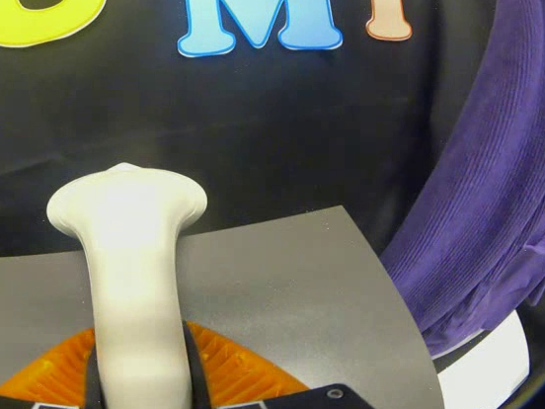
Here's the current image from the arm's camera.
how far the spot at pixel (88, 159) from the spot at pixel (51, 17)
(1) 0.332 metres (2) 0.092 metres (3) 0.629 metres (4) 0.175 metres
1
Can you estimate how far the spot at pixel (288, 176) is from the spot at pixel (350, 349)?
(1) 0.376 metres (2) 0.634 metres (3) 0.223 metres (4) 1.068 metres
2
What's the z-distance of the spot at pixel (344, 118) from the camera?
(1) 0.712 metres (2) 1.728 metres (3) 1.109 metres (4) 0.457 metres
1
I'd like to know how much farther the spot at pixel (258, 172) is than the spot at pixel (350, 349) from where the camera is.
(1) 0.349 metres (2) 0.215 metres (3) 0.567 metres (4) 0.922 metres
3
